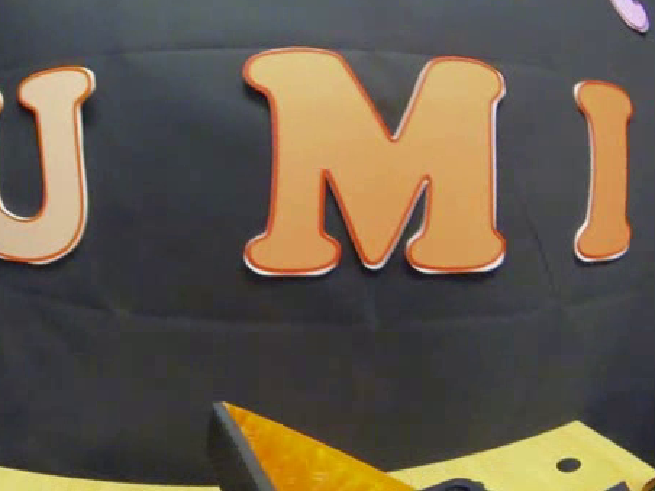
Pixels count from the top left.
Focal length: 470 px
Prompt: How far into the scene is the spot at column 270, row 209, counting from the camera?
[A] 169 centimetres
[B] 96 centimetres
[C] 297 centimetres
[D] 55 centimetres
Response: D

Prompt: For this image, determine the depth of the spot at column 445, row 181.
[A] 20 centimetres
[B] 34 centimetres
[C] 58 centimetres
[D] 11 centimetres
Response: C

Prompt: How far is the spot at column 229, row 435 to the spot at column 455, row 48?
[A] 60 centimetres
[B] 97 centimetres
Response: A

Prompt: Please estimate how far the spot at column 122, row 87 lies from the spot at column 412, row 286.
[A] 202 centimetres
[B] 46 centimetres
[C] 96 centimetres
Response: B

